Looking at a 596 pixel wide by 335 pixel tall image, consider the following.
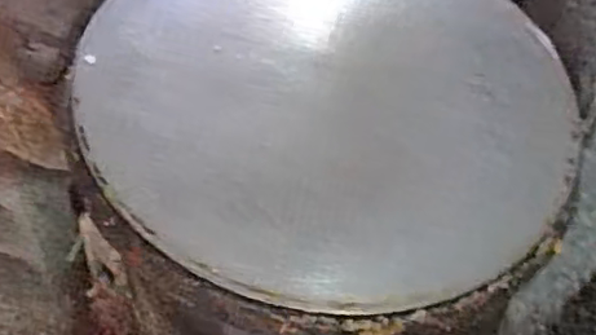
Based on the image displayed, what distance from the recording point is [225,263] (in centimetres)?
50.4

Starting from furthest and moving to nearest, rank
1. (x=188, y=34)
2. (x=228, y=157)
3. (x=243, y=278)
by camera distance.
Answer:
(x=188, y=34) → (x=228, y=157) → (x=243, y=278)

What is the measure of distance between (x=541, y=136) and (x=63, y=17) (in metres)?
0.48

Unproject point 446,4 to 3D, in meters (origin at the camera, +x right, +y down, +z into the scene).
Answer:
(0.130, -0.144, 0.674)

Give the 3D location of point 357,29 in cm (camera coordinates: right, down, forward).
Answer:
(5.0, -11.7, 64.3)

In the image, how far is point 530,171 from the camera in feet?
1.85

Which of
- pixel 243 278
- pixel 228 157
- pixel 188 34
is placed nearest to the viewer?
pixel 243 278

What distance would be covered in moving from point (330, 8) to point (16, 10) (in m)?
0.34

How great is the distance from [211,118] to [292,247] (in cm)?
12.3

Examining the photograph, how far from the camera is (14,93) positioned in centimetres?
89.4

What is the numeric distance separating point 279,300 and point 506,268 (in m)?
0.16

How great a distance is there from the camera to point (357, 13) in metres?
0.65

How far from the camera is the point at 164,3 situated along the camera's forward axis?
2.123 ft

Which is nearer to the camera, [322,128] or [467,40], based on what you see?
[322,128]

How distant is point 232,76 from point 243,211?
12.1 centimetres

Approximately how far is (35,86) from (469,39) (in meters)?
0.50

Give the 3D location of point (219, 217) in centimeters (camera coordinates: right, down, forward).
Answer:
(-5.5, 3.5, 52.3)

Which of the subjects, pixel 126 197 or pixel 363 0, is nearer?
pixel 126 197

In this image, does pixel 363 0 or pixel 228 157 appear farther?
pixel 363 0

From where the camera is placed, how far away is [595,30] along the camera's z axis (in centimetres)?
76.6

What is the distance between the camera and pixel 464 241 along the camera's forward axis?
0.53 m

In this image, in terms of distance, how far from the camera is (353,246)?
0.53 meters

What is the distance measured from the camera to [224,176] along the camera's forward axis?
543 millimetres
